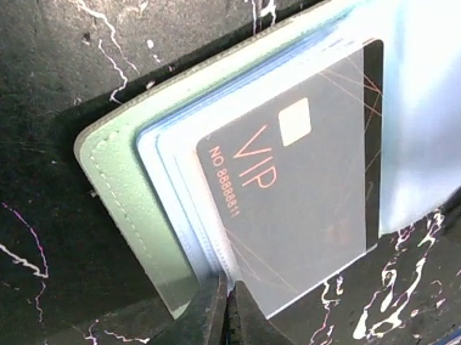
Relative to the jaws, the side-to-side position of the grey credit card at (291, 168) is 1.8 cm right.
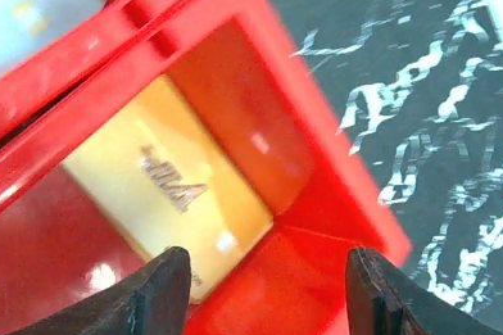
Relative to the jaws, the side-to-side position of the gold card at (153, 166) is 5.0 cm left.
